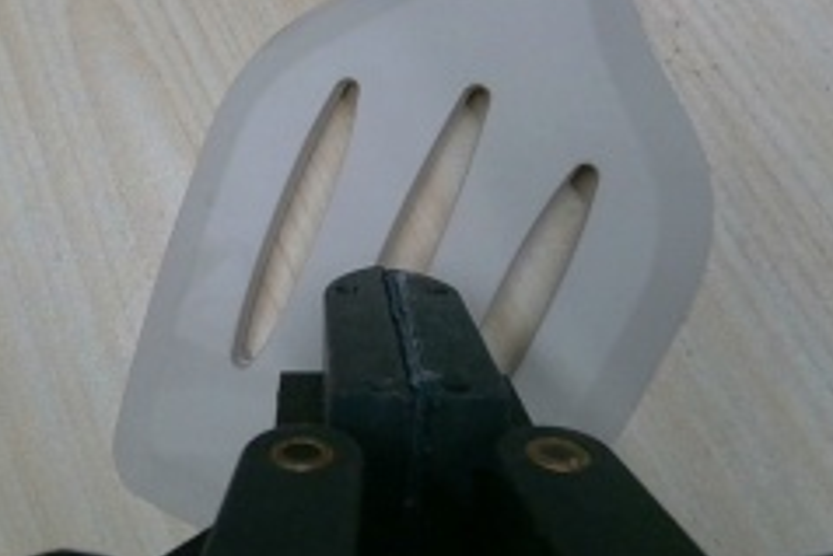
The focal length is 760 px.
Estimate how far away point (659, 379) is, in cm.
10.7
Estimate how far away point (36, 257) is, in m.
0.13
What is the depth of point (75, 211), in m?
0.13
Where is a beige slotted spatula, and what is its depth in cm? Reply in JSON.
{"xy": [491, 36], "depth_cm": 12.0}
